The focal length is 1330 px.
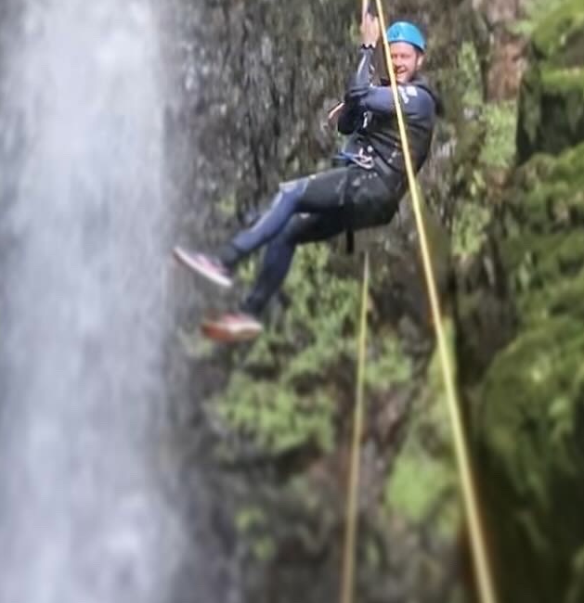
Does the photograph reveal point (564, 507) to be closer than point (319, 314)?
Yes

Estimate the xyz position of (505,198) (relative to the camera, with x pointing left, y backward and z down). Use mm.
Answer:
(-1256, -7767, -605)

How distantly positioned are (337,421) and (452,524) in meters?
1.15

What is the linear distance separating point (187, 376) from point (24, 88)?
3.16 meters

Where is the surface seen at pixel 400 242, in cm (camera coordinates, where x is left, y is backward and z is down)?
(-69, -837, -37)

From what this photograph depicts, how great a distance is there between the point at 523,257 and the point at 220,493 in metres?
2.08

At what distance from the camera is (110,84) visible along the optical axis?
10272mm

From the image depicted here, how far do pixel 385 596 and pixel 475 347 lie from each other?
166 cm

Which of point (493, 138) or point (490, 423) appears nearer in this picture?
point (490, 423)

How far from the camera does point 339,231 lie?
298 inches

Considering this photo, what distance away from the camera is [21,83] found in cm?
1011

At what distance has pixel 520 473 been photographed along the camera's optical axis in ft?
20.8

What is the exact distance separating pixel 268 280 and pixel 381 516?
1.45 m

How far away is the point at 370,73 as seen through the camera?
802 centimetres

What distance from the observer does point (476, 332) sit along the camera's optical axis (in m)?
7.43

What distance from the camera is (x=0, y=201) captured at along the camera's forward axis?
9278 mm

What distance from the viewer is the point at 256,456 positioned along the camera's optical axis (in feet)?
24.3

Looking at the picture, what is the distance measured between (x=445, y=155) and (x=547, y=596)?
11.8 ft

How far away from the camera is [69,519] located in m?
7.33

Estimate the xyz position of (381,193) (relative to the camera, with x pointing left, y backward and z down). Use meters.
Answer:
(-0.51, -7.57, -0.61)
